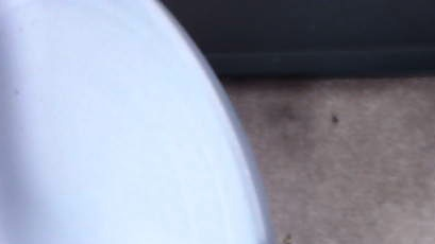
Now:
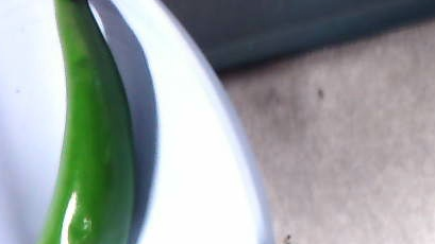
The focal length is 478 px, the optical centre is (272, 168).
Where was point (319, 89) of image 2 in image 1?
[334, 115]
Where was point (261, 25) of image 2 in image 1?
[289, 42]
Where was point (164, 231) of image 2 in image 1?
[174, 227]
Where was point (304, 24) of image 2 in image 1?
[333, 50]
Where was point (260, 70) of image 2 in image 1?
[279, 84]
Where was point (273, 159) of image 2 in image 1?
[274, 173]
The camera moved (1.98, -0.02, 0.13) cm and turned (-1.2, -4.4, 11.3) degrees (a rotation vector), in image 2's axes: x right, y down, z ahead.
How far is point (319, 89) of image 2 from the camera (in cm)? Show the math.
Match in image 1: (334, 115)
Lens distortion: small
Without the rotation = (334, 115) rotated by (1.2, 4.4, -11.3) degrees = (359, 89)
Parallax in x = 359 - 319 = 40 px
Pixels from centre = 359 - 272 = 87 px
Depth = (focal length × move right - pixels from centre × move ahead) / parallax = (478 × 1.98 - 87 × 0.13) / 40 = (946.44 - 11.31) / 40 = 935.13 / 40 = 23.4 cm
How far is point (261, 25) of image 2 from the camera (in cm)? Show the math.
Match in image 1: (289, 42)
Lens distortion: small
Without the rotation = (289, 42) rotated by (1.2, 4.4, -11.3) degrees = (300, 26)
Parallax in x = 300 - 261 = 39 px
Pixels from centre = 300 - 272 = 28 px
Depth = (focal length × move right - pixels from centre × move ahead) / parallax = (478 × 1.98 - 28 × 0.13) / 39 = (946.44 - 3.64) / 39 = 942.8 / 39 = 24.2 cm
